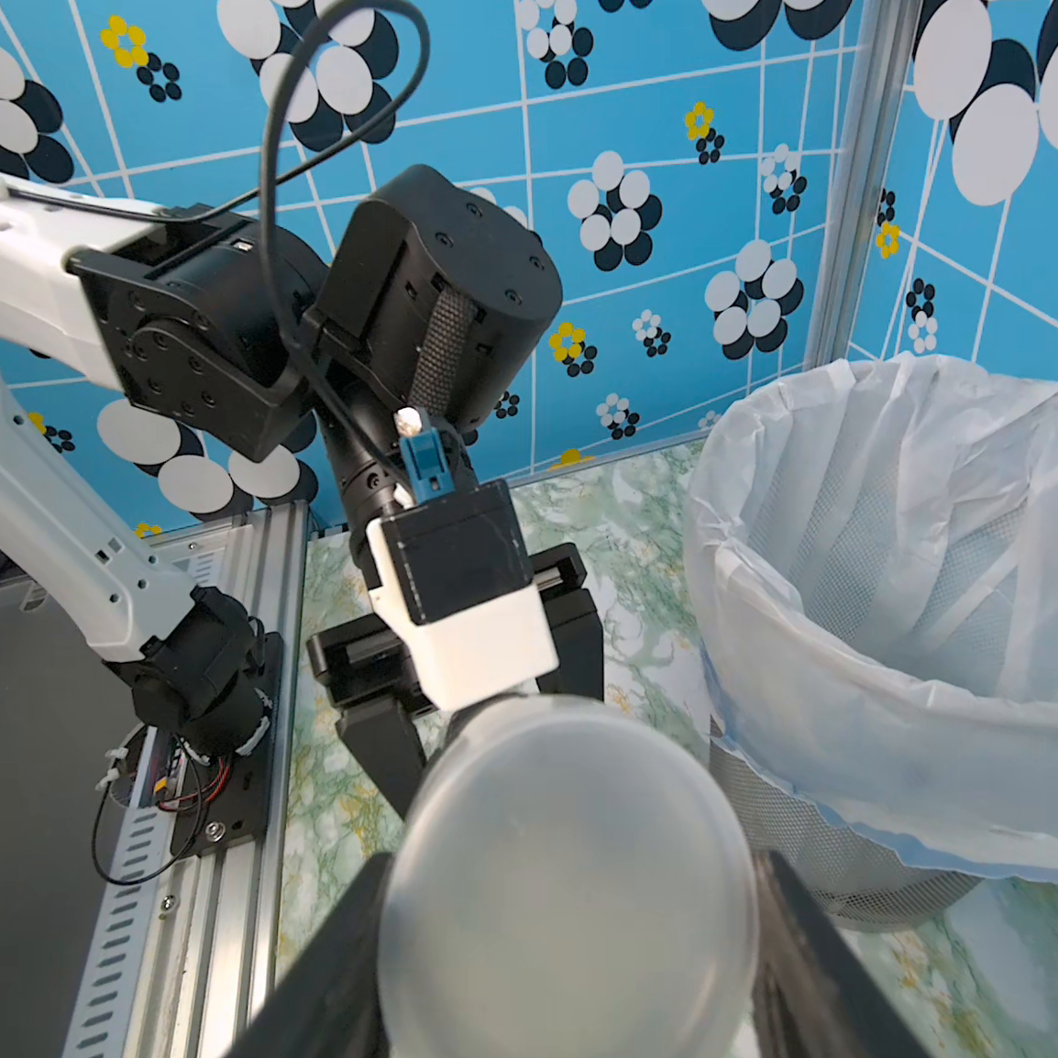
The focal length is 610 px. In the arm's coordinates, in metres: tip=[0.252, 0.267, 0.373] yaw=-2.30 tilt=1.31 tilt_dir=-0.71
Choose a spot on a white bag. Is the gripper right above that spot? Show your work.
White bag: pixel (991, 593)
Spot straight below the gripper: below the picture
Gap right in the picture ≈ 0.262 m
Gap up in the picture ≈ 0.234 m
Picture right, in the arm's axes = (cos(yaw), sin(yaw)) = (cos(-2.30), sin(-2.30)) = (-0.666, -0.746)
Picture up, in the arm's axes = (-sin(yaw), cos(yaw)) = (0.746, -0.666)
Move = gap right × picture right + gap up × picture up = 0.262 × (-0.666, -0.746) + 0.234 × (0.746, -0.666) = (0.000, -0.351) m
Goal = tip + move = (0.252, 0.267) + (0.000, -0.351) = (0.252, -0.084) m
Distance to move = √(0.000² + (-0.351)²) = 0.351 m
Lined up (within 0.02 m)? 0.351 ≥ 0.02, so no
